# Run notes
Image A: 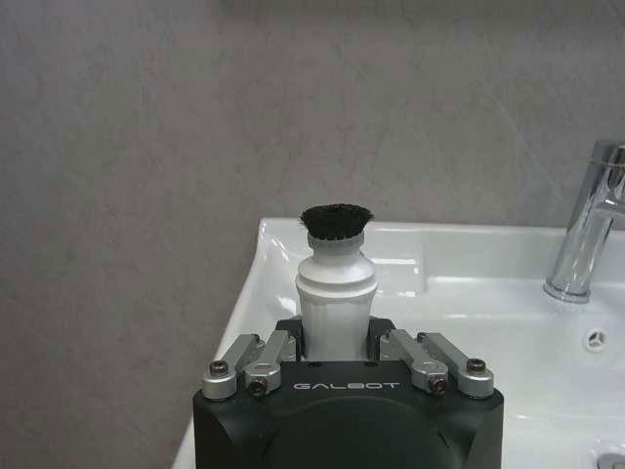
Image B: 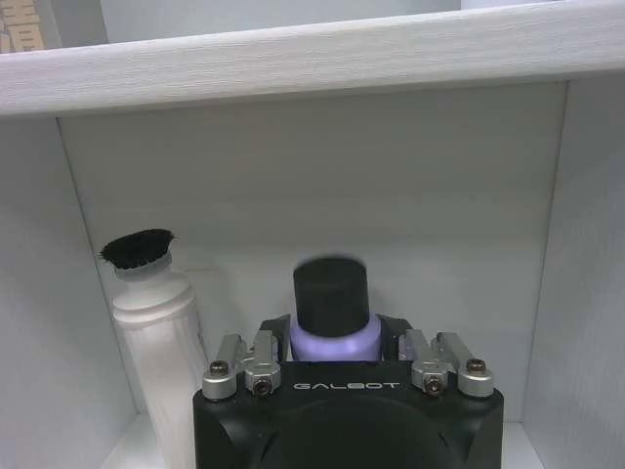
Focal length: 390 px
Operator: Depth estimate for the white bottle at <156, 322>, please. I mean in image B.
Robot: That's 16.5 centimeters.
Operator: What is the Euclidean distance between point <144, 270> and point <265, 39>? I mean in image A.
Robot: ~34.6 centimeters
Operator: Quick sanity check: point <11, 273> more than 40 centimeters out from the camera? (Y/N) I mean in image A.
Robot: Y
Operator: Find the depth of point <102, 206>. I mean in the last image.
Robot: Around 22.4 centimeters.
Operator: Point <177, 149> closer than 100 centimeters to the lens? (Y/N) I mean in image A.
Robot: Y
